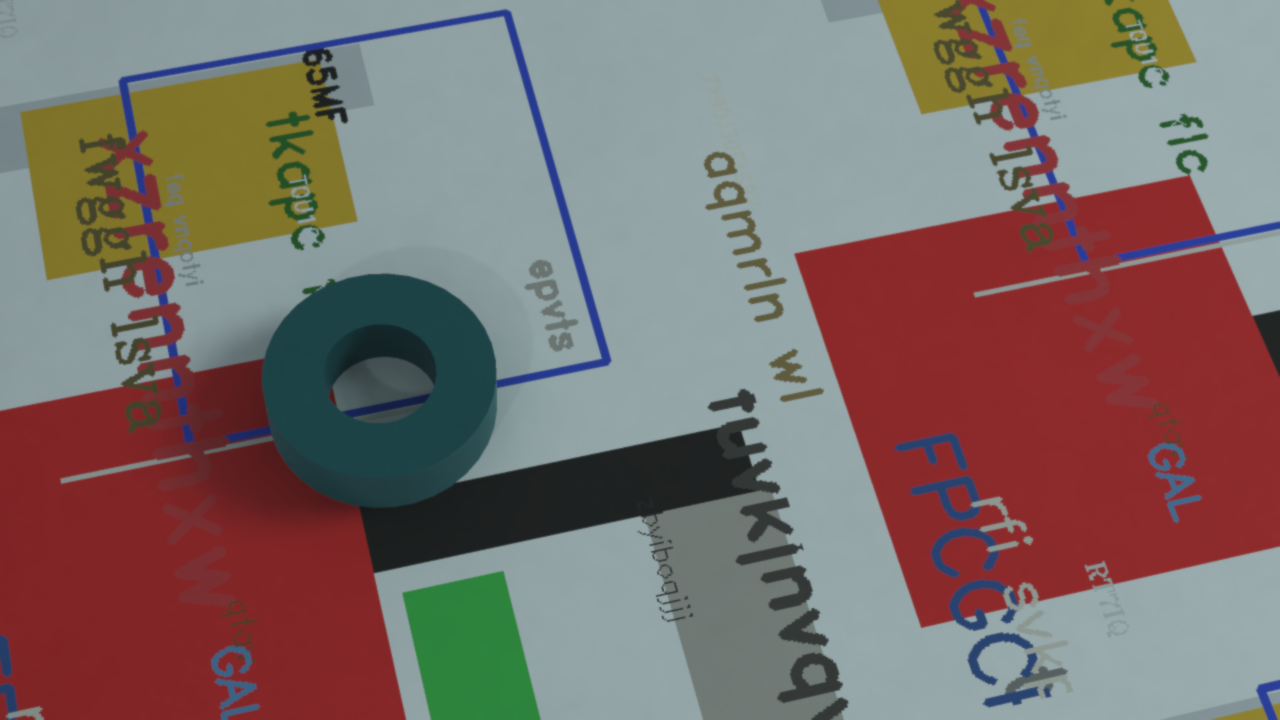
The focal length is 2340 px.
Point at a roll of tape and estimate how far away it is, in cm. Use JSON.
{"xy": [354, 337], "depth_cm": 67.1}
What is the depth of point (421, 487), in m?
0.66
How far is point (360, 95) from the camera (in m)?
0.73
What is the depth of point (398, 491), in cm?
65.4
